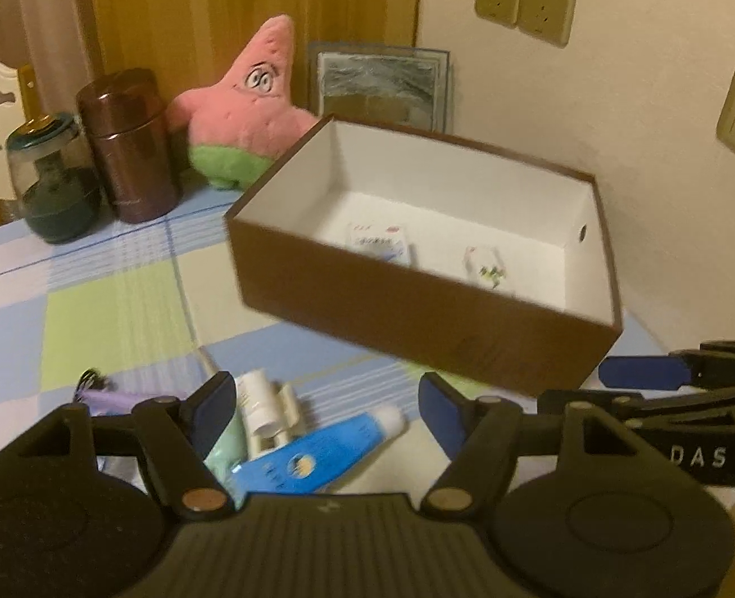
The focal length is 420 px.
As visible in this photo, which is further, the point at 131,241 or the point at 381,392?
the point at 131,241

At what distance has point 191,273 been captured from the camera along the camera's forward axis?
17.77 inches

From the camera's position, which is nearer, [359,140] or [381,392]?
[381,392]

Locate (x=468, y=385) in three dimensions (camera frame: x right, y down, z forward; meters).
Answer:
(0.094, 0.080, 0.378)

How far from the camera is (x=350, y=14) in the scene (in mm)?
544

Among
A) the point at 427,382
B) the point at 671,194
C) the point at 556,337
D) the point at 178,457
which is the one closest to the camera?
the point at 178,457

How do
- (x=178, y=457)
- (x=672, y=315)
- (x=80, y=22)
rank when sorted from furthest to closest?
(x=80, y=22), (x=672, y=315), (x=178, y=457)

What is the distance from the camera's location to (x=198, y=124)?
18.95 inches

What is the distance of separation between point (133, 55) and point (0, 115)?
654mm

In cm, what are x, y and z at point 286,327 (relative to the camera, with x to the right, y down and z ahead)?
(-8.0, 2.9, 41.0)

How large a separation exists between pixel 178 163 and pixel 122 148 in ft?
0.339

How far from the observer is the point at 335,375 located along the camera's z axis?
379mm

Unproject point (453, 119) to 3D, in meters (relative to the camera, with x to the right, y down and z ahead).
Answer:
(0.147, -0.293, 0.640)

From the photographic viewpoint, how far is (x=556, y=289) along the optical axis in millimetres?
469

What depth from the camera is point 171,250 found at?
47.3 centimetres

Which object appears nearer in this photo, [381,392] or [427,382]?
[427,382]

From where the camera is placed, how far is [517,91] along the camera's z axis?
50.0 centimetres

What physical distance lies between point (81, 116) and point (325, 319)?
15.42 inches

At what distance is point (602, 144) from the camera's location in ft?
1.368

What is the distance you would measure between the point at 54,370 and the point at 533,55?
26.56 inches

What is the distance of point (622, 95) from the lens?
14.28 inches

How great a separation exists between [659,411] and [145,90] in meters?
0.557

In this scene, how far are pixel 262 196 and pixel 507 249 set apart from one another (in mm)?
307
